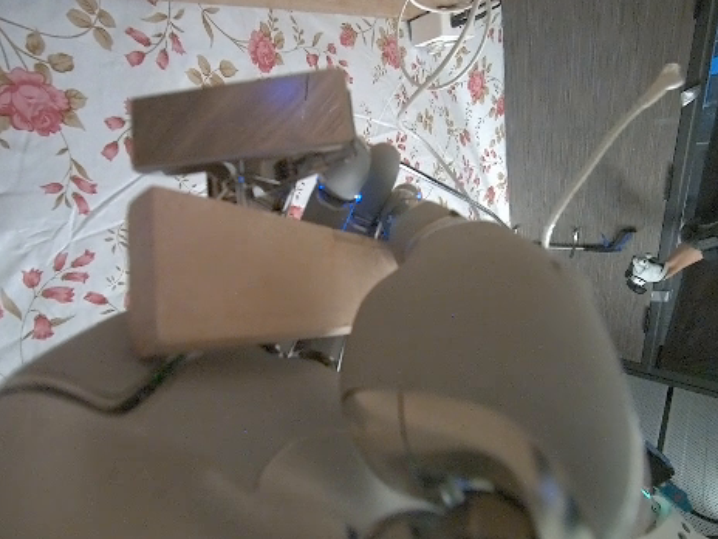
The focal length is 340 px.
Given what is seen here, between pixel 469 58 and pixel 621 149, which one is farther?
pixel 621 149

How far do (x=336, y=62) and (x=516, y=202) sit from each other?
1.714 metres

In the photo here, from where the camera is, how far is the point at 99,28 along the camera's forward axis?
35.7 centimetres

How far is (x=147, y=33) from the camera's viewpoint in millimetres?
390

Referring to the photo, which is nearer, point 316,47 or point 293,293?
point 293,293

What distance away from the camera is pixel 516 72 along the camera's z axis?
1810 mm

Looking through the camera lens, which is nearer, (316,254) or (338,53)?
(316,254)

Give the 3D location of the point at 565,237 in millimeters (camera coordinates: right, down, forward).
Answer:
(1096, -153, 1966)

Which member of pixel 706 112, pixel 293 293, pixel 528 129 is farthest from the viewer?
pixel 528 129

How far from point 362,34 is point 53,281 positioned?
60.2cm

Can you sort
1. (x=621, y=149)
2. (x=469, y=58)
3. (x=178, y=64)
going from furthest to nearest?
(x=621, y=149), (x=469, y=58), (x=178, y=64)

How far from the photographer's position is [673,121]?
156.2cm

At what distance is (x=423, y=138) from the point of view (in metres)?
0.789

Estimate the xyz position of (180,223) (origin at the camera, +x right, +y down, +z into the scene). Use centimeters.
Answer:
(-3.4, -0.8, 6.2)

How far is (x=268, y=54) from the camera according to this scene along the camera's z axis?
0.503 m

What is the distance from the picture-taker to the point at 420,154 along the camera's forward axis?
78.4 cm

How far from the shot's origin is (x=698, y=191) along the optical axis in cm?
158.5

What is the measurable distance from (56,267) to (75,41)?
0.730 ft

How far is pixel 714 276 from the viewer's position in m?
1.660

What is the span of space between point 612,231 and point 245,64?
1.938 m

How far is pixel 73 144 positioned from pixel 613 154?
2.032 m

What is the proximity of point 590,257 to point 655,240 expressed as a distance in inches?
10.14

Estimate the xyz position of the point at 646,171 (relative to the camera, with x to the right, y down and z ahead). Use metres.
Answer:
(1.261, -0.398, 1.667)
